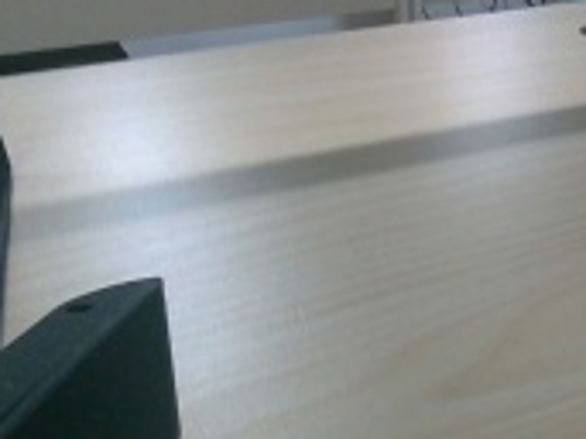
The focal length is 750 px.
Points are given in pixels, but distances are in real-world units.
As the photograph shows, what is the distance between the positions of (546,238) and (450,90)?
0.678 ft

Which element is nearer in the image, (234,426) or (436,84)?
(234,426)

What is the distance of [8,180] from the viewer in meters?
0.420

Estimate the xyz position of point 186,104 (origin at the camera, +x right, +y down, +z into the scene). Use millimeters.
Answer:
(-66, -74, 511)

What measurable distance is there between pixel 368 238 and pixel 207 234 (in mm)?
73

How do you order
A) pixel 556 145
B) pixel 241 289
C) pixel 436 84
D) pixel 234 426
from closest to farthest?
pixel 234 426 → pixel 241 289 → pixel 556 145 → pixel 436 84

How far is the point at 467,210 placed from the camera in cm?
34.7

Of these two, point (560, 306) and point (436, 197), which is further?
point (436, 197)

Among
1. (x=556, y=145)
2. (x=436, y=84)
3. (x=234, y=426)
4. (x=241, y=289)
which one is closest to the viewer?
(x=234, y=426)

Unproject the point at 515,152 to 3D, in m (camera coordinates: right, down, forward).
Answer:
(0.124, -0.037, 0.402)

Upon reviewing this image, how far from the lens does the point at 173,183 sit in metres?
0.405

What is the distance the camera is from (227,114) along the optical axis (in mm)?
489

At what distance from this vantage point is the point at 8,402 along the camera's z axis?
7.2 centimetres

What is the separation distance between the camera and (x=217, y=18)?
1.618 metres

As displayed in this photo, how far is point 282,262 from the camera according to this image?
1.051ft

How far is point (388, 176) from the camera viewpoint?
1.273ft

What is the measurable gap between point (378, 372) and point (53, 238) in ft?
0.594

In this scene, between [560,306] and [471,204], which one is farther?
[471,204]

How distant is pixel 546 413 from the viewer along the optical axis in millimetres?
222

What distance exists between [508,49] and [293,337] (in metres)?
0.395

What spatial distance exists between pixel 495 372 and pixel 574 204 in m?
0.136

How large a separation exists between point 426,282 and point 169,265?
0.109 metres

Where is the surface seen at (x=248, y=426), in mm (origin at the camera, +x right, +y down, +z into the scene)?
(-13, 64, 234)
